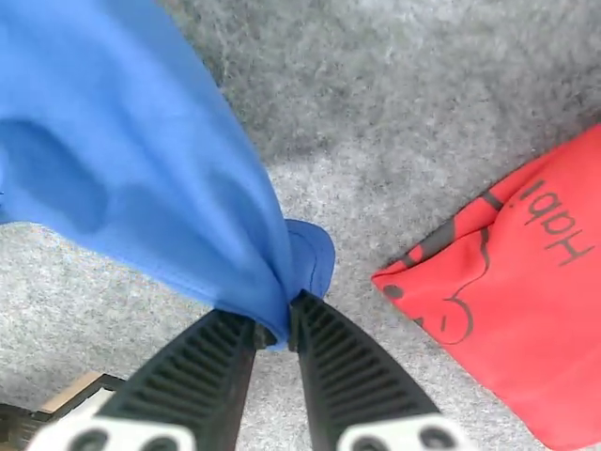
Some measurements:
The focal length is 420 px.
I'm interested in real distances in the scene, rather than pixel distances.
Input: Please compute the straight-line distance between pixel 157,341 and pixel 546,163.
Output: 22.0 cm.
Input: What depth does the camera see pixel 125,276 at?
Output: 22.9 cm.
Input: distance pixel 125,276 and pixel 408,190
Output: 15.6 cm.
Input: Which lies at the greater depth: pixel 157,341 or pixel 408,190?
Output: Pixel 157,341.
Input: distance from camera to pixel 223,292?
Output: 12.0 cm.
